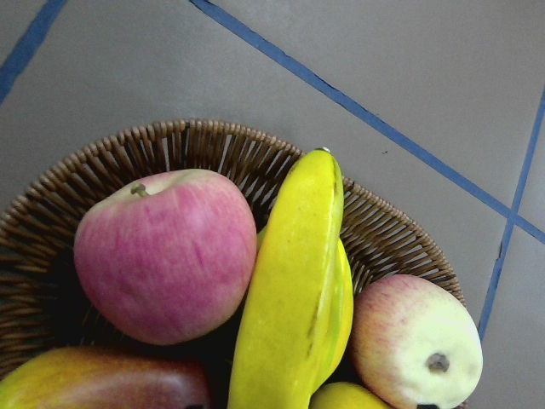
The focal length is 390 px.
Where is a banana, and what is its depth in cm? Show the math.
Position in the image: (284, 353)
Opposite edges: (252, 275), (333, 288)
Size in pixels = √((333 − 252)² + (288 − 275)²) = 82 px
Actual size ≈ 3.7 cm
Depth = focal length × actual size ÷ size in pixels = 390 × 3.7 ÷ 82 = 17.6 cm
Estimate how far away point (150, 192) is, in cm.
18.2
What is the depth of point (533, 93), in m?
0.398
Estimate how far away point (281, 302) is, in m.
0.171
